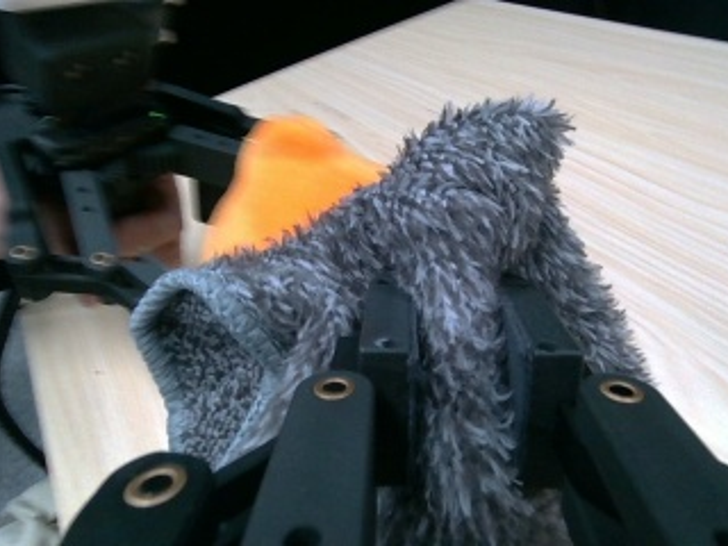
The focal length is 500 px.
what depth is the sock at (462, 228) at approximately 0.088 metres
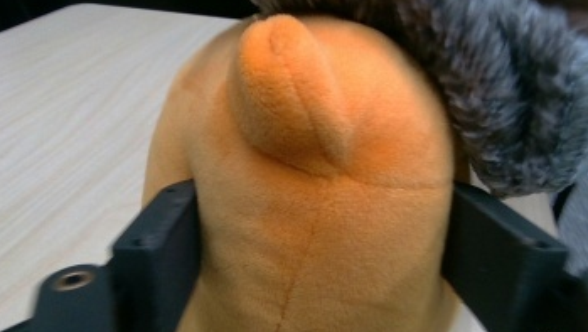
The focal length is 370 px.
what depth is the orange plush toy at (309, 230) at approximately 0.074 metres
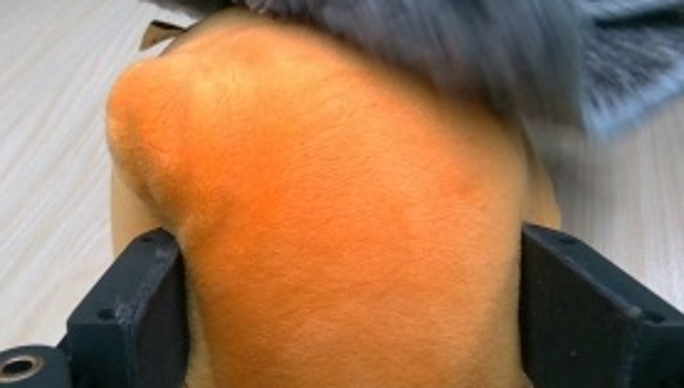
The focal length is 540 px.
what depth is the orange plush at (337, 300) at approximately 0.077 metres
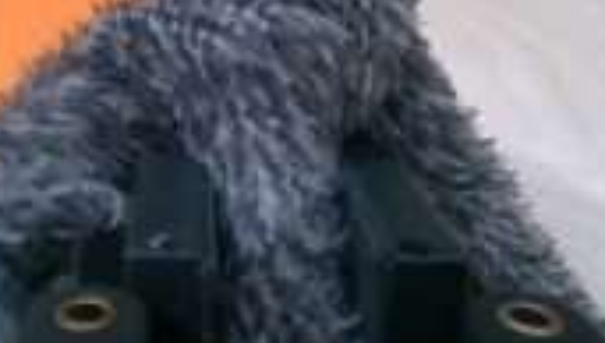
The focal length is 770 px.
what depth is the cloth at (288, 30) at approximately 0.087 metres
